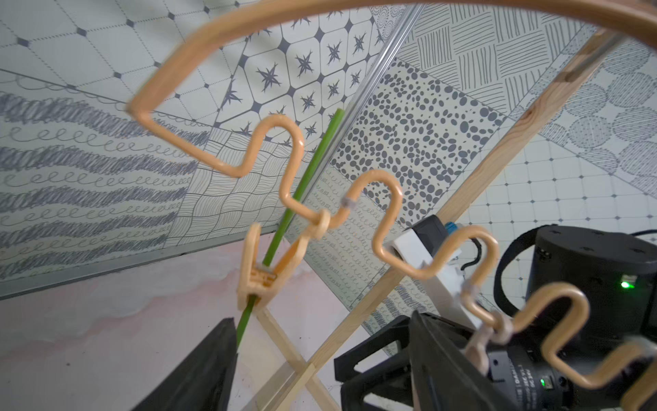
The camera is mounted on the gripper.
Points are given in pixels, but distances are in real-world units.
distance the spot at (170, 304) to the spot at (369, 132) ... 24.0 in
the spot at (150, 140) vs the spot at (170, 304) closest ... the spot at (150, 140)
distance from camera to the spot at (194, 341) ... 14.7 in
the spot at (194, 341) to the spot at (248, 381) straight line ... 4.2 in
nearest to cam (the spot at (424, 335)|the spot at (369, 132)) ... the spot at (424, 335)
